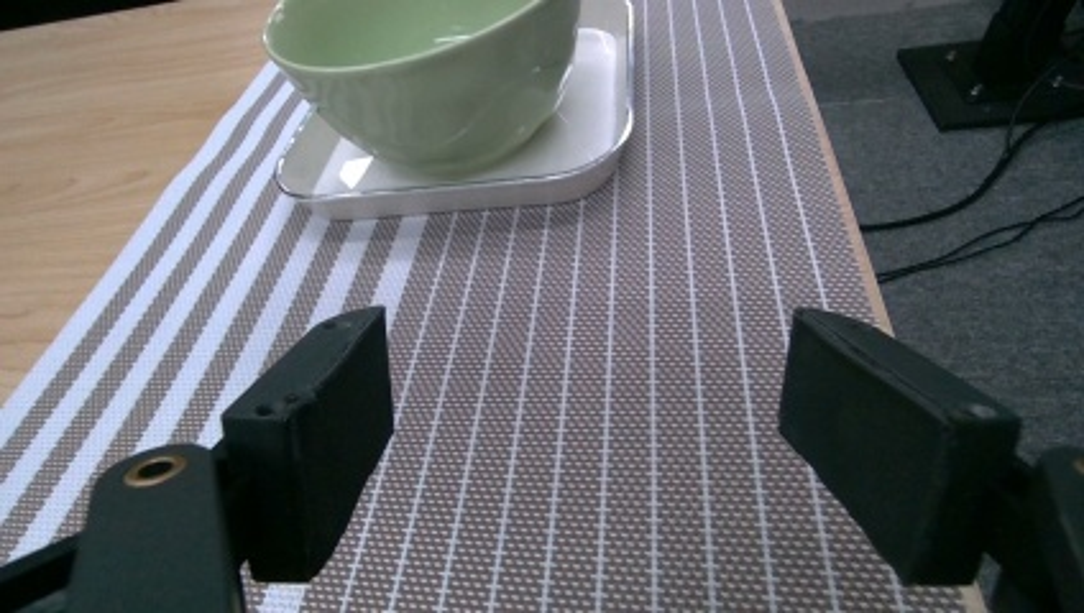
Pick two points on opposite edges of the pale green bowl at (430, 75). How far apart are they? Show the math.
True size ≈ 9.3 cm
Edge pixels: (297, 86), (561, 86)
Apparent size = 561 − 297 = 264 px
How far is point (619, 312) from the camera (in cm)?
17.9
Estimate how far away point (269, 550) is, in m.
0.07
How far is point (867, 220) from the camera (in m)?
1.01
